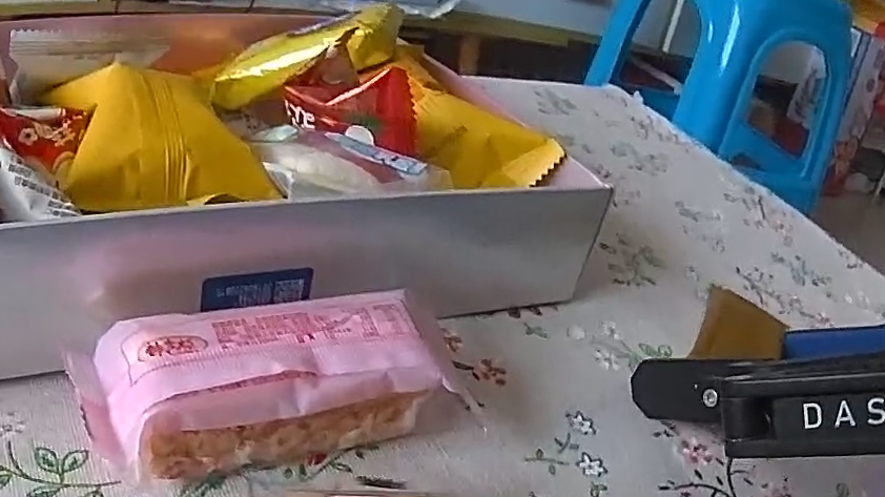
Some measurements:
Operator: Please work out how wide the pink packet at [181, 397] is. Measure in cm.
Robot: roughly 3.8 cm
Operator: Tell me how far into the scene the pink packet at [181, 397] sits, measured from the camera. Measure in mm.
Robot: roughly 164 mm
